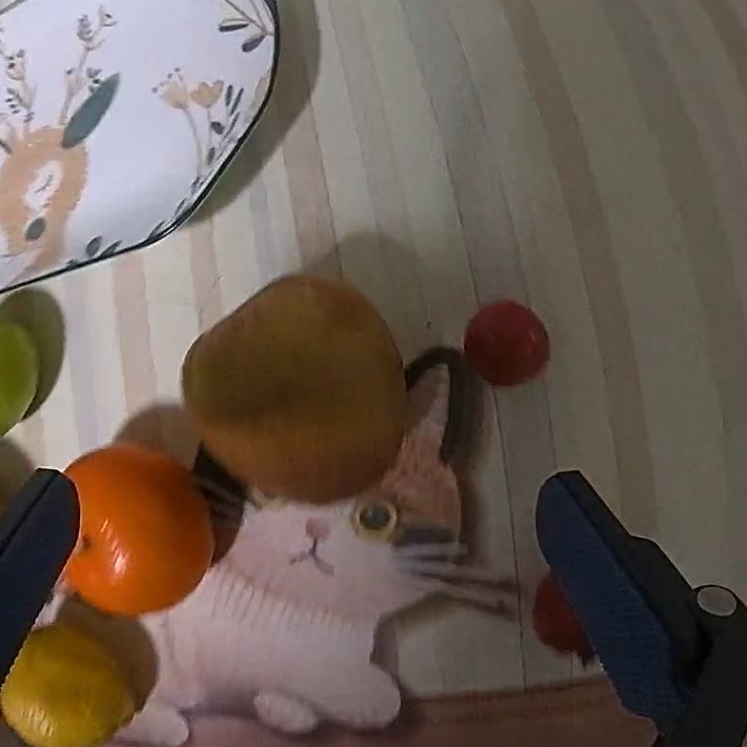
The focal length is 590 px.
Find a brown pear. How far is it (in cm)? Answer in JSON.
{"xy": [296, 384], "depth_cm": 14.9}
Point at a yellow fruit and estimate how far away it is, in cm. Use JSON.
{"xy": [69, 697], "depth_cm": 17.8}
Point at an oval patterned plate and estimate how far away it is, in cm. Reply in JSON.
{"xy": [84, 121], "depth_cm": 24.9}
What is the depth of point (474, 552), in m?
0.181
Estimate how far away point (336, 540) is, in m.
0.197
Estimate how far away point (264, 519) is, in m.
0.207
